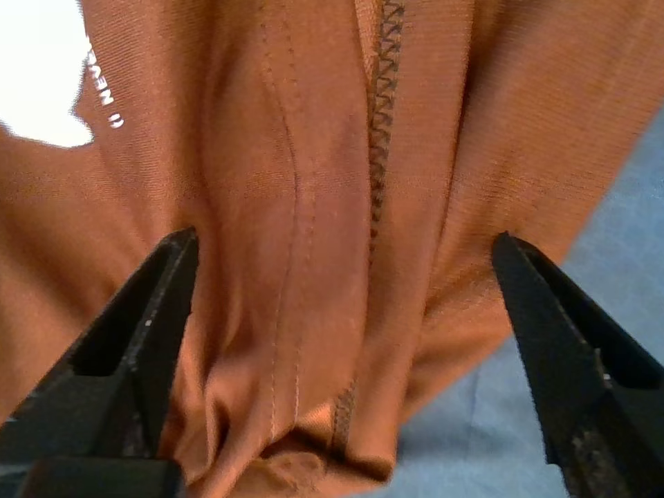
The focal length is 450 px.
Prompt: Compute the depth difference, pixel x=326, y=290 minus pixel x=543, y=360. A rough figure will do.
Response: It's 3 cm deeper.

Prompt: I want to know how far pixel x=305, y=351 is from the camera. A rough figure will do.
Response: Somewhere near 12 cm.

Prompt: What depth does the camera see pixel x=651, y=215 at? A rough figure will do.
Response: That's 13 cm.

